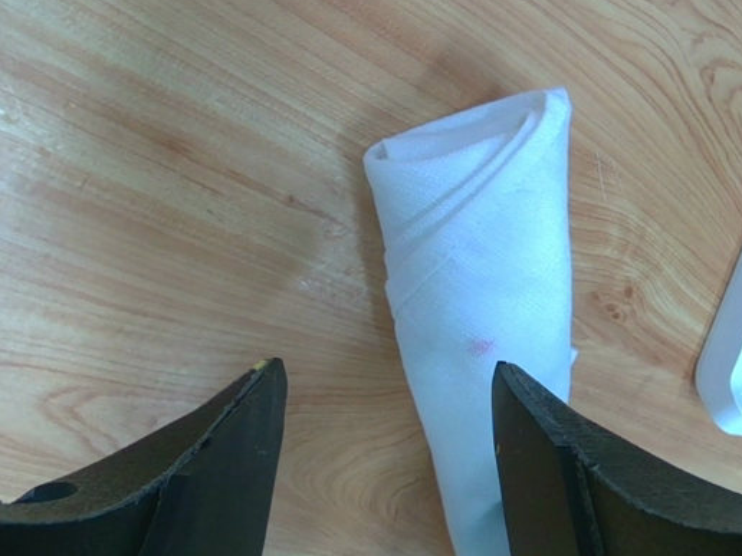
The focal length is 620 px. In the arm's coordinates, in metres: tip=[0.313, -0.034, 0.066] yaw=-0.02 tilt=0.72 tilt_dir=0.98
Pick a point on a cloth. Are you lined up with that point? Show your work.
Cloth: at (465, 175)
Where the gripper would land, going straight down: (307, 303)
Offset right in the picture ≈ 0.035 m
Offset up in the picture ≈ 0.044 m
Picture right, in the arm's axes = (cos(yaw), sin(yaw)) = (cos(-0.02), sin(-0.02)) = (1.000, -0.020)
Picture up, in the arm's axes = (-sin(yaw), cos(yaw)) = (0.020, 1.000)
Move = offset right * picture right + offset up * picture up = 0.035 * (1.000, -0.020) + 0.044 * (0.020, 1.000) = (0.036, 0.043) m
Goal = tip + move = (0.313, -0.034) + (0.036, 0.043) = (0.349, 0.009) m
Distance to move = sqrt(0.036^2 + 0.043^2) = 0.056 m
Lined up (within 0.02 m)? 0.056 >= 0.02, so no
